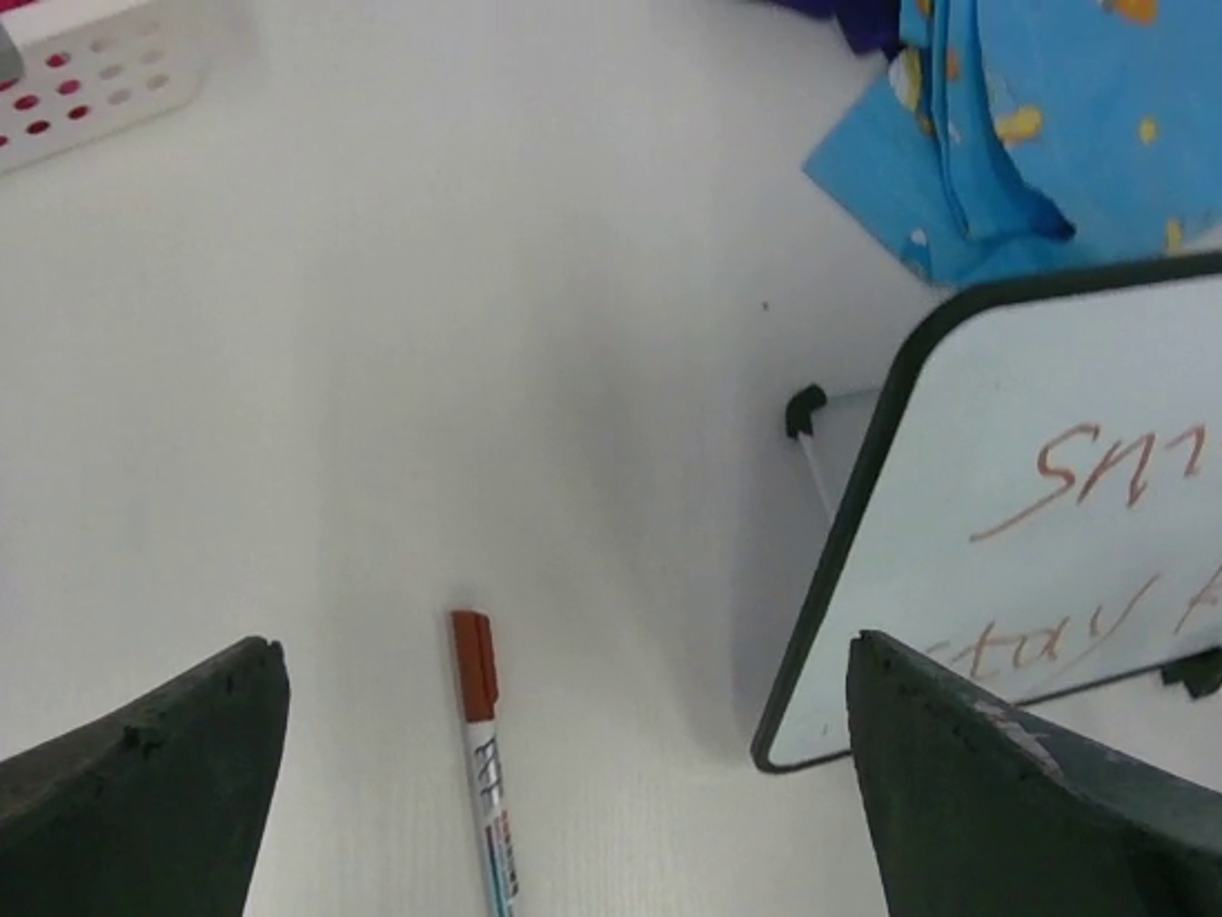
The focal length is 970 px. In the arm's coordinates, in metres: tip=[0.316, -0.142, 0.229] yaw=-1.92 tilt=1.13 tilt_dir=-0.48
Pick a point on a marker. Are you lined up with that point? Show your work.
Marker: pixel (472, 624)
Spot straight below the gripper: (422, 716)
Offset right in the picture ≈ 0.017 m
Offset up in the picture ≈ 0.033 m
Picture right, in the arm's axes = (cos(yaw), sin(yaw)) = (cos(-1.92), sin(-1.92)) = (-0.342, -0.940)
Picture up, in the arm's axes = (-sin(yaw), cos(yaw)) = (0.940, -0.342)
Move = offset right × picture right + offset up × picture up = 0.017 × (-0.342, -0.940) + 0.033 × (0.940, -0.342) = (0.025, -0.027) m
Target = tip + move = (0.316, -0.142) + (0.025, -0.027) = (0.341, -0.169) m
Distance to move = √(0.025² + (-0.027)²) = 0.037 m
Lined up (within 0.02 m)? 0.037 ≥ 0.02, so no
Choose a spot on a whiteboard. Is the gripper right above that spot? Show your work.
Whiteboard: pixel (1180, 435)
Spot straight below the gripper: (422, 716)
Offset right in the picture ≈ 0.198 m
Offset up in the picture ≈ 0.072 m
Picture right, in the arm's axes = (cos(yaw), sin(yaw)) = (cos(-1.92), sin(-1.92)) = (-0.342, -0.940)
Picture up, in the arm's axes = (-sin(yaw), cos(yaw)) = (0.940, -0.342)
Move = offset right × picture right + offset up × picture up = 0.198 × (-0.342, -0.940) + 0.072 × (0.940, -0.342) = (0.000, -0.211) m
Target = tip + move = (0.316, -0.142) + (0.000, -0.211) = (0.316, -0.353) m
Distance to move = √(0.000² + (-0.211)²) = 0.211 m
Lined up (within 0.02 m)? 0.211 ≥ 0.02, so no
